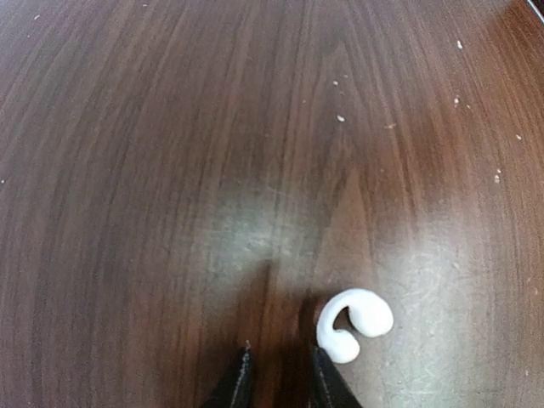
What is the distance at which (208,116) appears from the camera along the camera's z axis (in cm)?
12.4

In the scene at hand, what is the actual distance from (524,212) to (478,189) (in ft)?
0.122

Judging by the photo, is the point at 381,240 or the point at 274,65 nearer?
the point at 381,240

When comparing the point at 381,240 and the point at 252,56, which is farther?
the point at 252,56

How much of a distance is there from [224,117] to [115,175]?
57 mm

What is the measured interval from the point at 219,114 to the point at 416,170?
9.4 centimetres

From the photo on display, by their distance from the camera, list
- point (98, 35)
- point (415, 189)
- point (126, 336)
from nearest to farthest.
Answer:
point (126, 336), point (415, 189), point (98, 35)

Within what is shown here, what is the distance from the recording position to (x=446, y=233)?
0.369 ft

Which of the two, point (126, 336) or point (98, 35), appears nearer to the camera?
point (126, 336)

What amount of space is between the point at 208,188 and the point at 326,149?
53 mm

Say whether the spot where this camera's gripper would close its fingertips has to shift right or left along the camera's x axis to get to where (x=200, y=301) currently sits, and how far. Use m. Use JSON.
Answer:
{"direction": "left", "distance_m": 0.031}

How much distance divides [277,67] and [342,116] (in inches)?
1.67

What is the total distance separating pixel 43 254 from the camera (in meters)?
0.102

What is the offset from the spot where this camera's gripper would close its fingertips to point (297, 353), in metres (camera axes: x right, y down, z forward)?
(0.006, -0.001, 0.005)

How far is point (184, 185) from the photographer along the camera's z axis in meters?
0.114

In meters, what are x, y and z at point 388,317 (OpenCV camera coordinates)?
(0.043, 0.041, 0.101)

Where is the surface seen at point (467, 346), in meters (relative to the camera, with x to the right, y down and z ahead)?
(0.084, 0.059, 0.099)

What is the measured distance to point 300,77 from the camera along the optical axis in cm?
13.2

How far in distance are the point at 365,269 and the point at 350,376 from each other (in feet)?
0.141

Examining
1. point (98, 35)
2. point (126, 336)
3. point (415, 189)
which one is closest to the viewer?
point (126, 336)

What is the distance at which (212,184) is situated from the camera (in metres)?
0.115

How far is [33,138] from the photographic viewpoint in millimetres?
119

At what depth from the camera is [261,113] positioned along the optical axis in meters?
0.125

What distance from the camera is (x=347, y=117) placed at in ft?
0.413

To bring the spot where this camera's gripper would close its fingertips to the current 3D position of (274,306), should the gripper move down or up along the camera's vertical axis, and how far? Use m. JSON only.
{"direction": "up", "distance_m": 0.018}

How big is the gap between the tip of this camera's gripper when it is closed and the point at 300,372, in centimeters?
1.0

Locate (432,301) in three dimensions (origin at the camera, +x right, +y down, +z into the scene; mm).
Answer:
(64, 37, 104)
